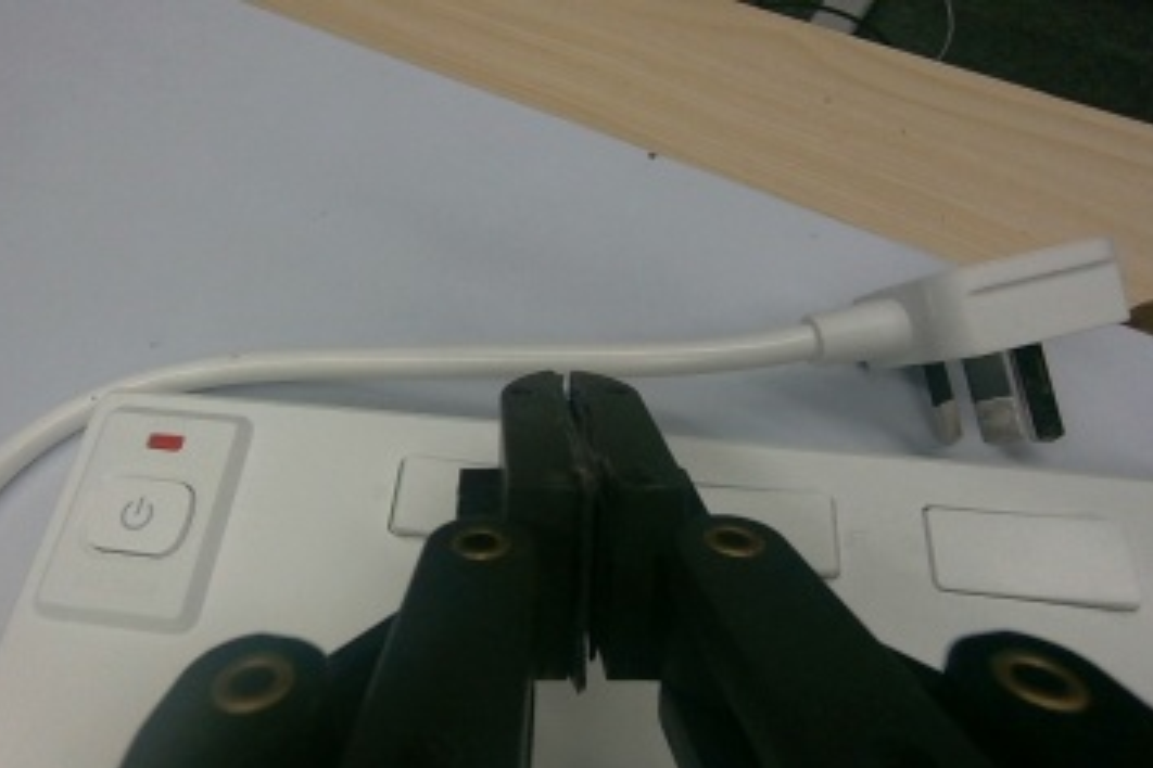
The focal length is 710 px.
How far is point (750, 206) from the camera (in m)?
0.18
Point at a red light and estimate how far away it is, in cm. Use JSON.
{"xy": [167, 444], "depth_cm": 12.9}
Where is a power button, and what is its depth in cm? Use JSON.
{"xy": [138, 509], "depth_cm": 12.4}
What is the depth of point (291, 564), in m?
0.12
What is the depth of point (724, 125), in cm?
22.1
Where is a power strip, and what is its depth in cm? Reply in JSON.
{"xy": [245, 512], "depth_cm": 12.4}
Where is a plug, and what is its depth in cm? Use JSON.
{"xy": [975, 317], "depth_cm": 12.3}
